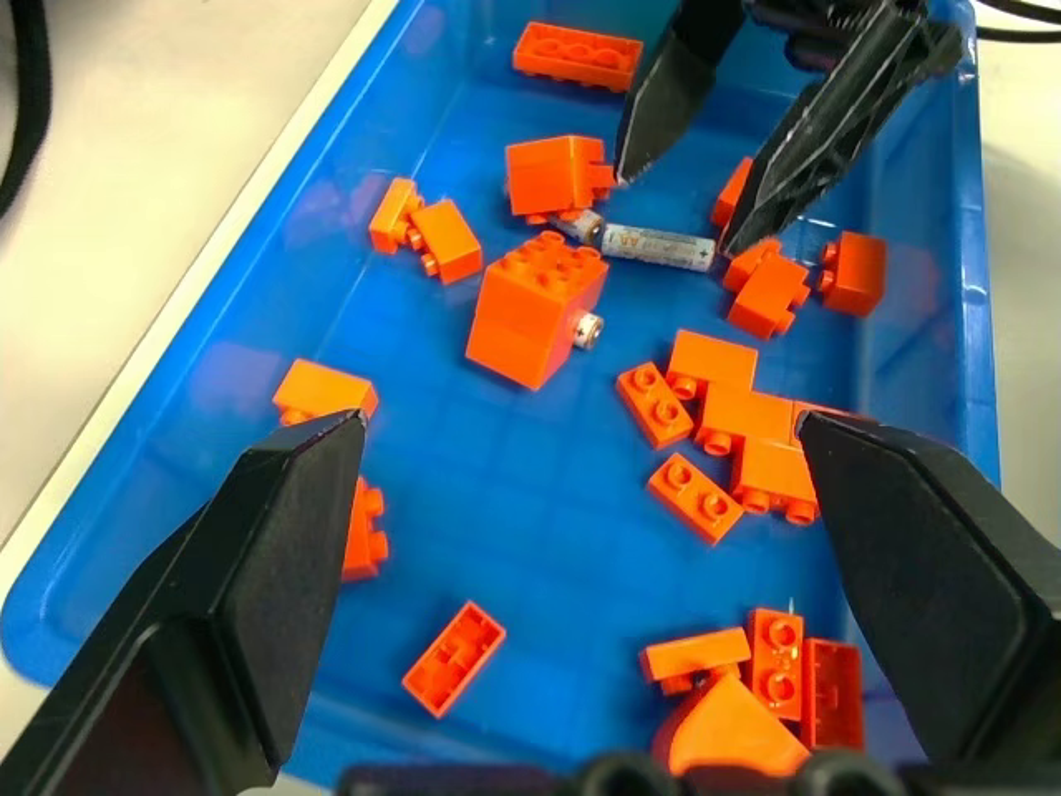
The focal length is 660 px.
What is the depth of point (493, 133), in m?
0.291
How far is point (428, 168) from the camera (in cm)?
28.1
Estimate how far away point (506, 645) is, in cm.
19.2
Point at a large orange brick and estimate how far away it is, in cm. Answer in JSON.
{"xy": [534, 304], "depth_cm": 20.3}
